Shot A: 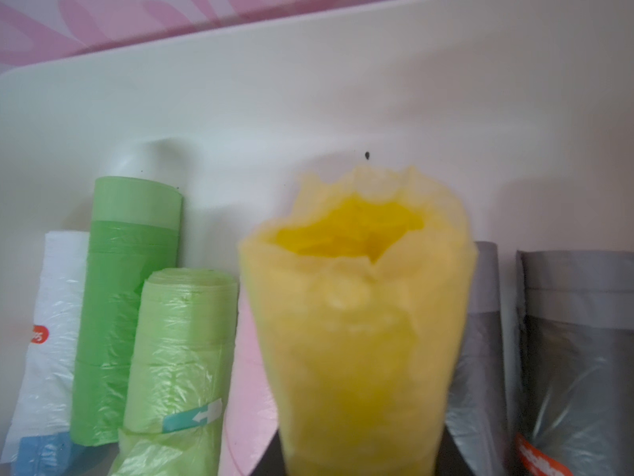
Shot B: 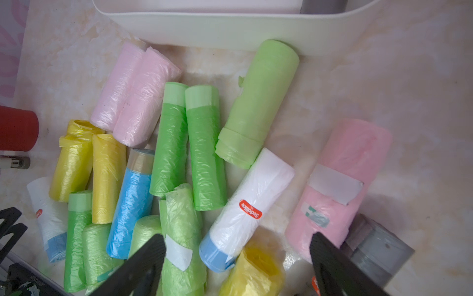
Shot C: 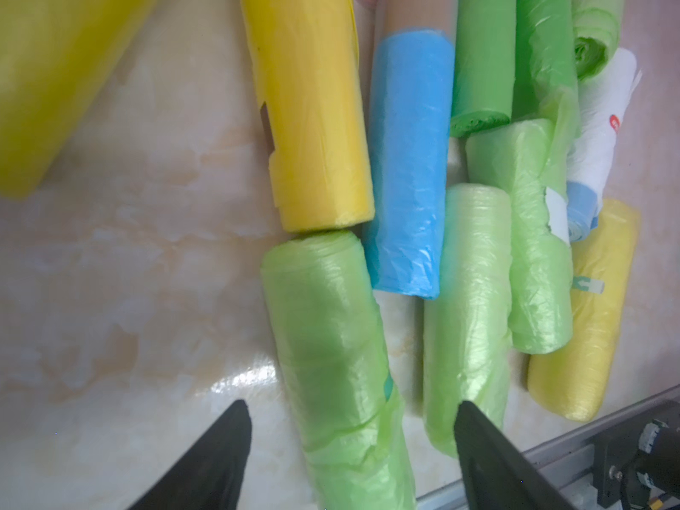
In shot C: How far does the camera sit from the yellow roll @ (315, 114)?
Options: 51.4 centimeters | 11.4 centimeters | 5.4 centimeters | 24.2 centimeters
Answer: 11.4 centimeters
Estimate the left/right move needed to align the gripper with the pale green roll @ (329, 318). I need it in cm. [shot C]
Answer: 1.0 centimeters left
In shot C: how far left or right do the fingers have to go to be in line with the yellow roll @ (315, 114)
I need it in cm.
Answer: 1.5 centimeters left
